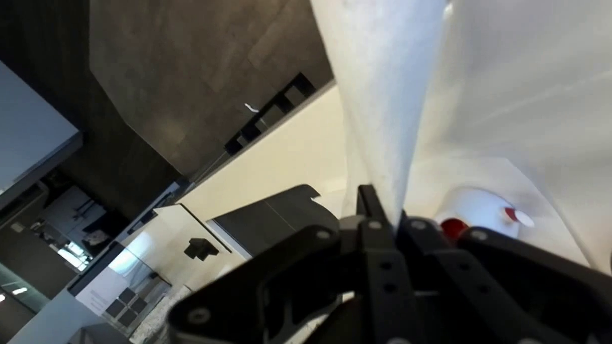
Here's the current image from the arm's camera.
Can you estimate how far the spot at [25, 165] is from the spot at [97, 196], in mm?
1891 millimeters
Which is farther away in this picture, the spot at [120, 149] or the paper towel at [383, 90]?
the spot at [120, 149]
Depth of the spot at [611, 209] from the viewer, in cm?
27.8 centimeters
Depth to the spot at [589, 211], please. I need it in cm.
28.9 centimeters
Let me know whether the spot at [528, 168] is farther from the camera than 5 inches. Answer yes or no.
yes
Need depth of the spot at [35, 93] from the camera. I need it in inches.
136.0 inches
